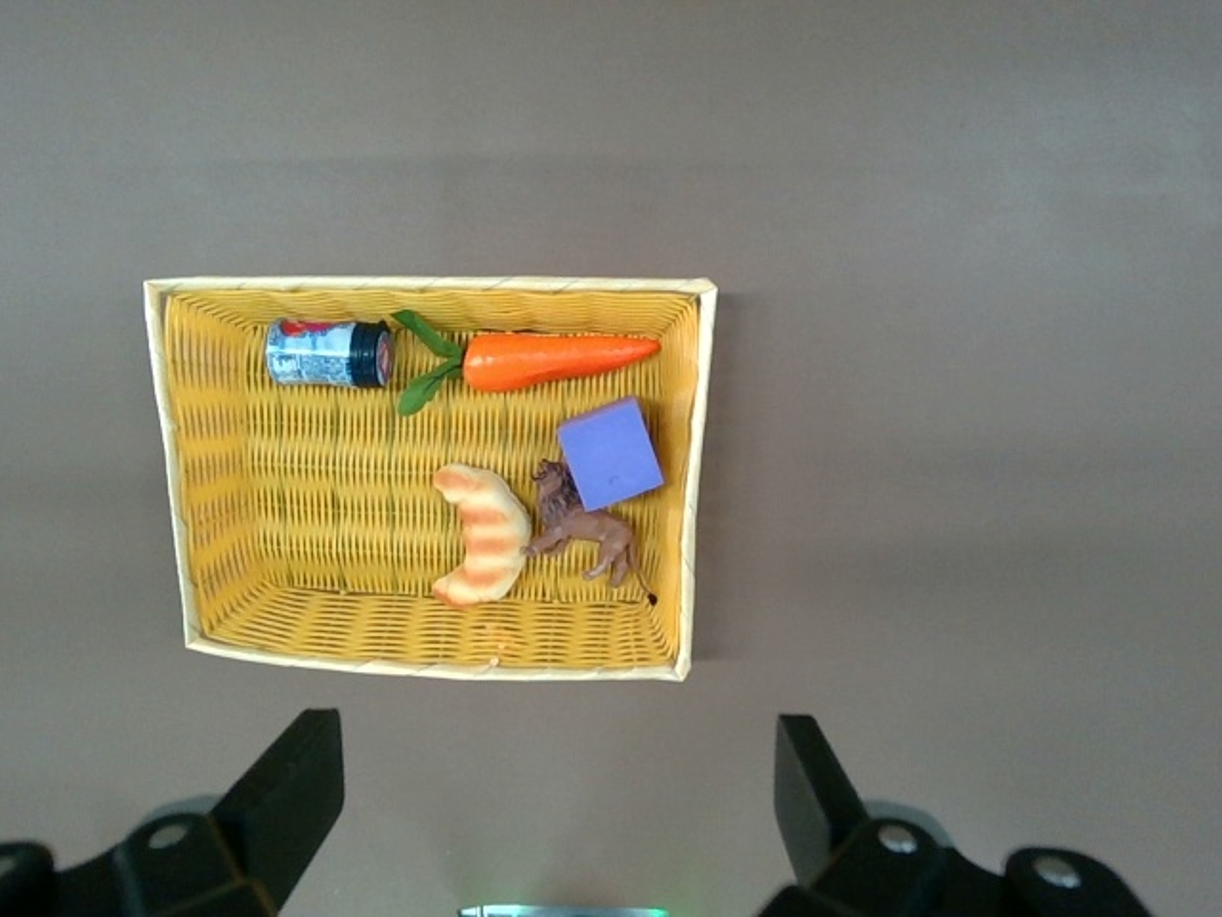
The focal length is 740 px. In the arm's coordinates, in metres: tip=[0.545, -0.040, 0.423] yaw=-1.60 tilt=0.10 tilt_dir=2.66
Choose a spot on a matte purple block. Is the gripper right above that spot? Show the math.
Matte purple block: pixel (608, 449)
Where the gripper would land: (616, 443)
Offset right in the picture ≈ -0.006 m
Offset up in the picture ≈ -0.005 m
Picture right, in the arm's axes = (cos(yaw), sin(yaw)) = (cos(-1.60), sin(-1.60)) = (-0.029, -1.000)
Picture up, in the arm's axes = (-sin(yaw), cos(yaw)) = (1.000, -0.029)
Move = offset right × picture right + offset up × picture up = -0.006 × (-0.029, -1.000) + (-0.005) × (1.000, -0.029) = (-0.005, 0.006) m
Target = tip + move = (0.545, -0.040) + (-0.005, 0.006) = (0.540, -0.034) m
Length of the move = √((-0.005)² + 0.006²) = 0.008 m
Lined up (within 0.02 m)? 0.008 < 0.02, so yes
